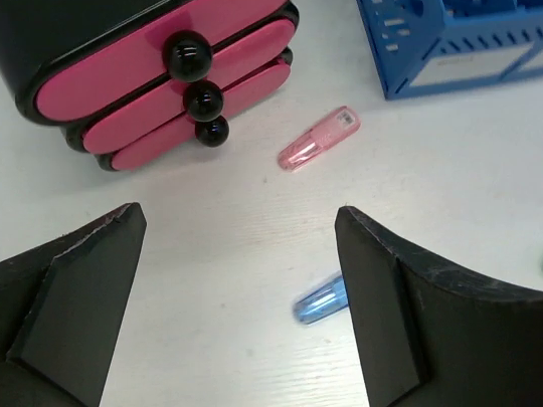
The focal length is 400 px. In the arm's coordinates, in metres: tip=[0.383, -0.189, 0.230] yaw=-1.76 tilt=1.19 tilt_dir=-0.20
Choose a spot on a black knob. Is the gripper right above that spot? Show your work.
Black knob: pixel (186, 50)
Spot straight below the gripper: (244, 259)
Gap right in the picture ≈ -0.032 m
Gap up in the picture ≈ 0.103 m
Picture right, in the arm's axes = (cos(yaw), sin(yaw)) = (cos(-1.76), sin(-1.76)) = (-0.188, -0.982)
Picture up, in the arm's axes = (-sin(yaw), cos(yaw)) = (0.982, -0.188)
Move = gap right × picture right + gap up × picture up = -0.032 × (-0.188, -0.982) + 0.103 × (0.982, -0.188) = (0.107, 0.012) m
Goal = tip + move = (0.383, -0.189) + (0.107, 0.012) = (0.490, -0.177) m
Distance to move = √(0.107² + 0.012²) = 0.108 m
Lined up (within 0.02 m)? 0.108 ≥ 0.02, so no
